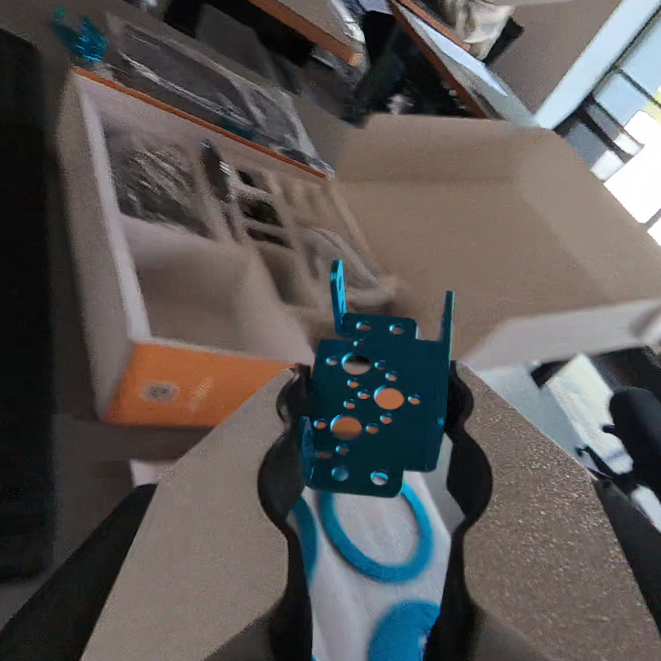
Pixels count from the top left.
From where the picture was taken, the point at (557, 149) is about 76.0 cm away.
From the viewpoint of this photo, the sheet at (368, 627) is 36.9 cm away.
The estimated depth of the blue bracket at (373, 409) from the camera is 12.9 cm.
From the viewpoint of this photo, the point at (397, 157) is 72.3 cm away.
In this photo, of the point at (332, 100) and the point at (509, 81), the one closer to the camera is the point at (332, 100).
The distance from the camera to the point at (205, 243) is 49.5 cm.
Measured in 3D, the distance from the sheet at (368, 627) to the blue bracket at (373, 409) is 31.4 cm.
